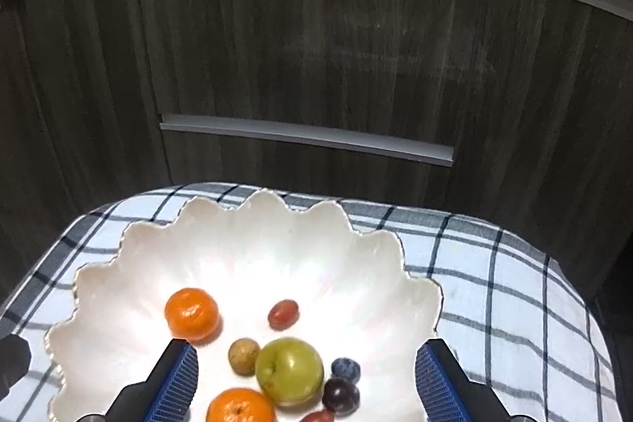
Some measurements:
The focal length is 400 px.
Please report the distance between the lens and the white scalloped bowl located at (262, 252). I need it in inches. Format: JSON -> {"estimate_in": 14.5}
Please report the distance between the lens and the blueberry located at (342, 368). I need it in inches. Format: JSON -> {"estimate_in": 11.2}
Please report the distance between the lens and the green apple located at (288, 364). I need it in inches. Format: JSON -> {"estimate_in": 10.1}
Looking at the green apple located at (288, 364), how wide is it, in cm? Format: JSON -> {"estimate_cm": 4.5}
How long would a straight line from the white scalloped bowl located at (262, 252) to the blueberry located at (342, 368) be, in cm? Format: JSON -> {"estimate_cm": 13.5}
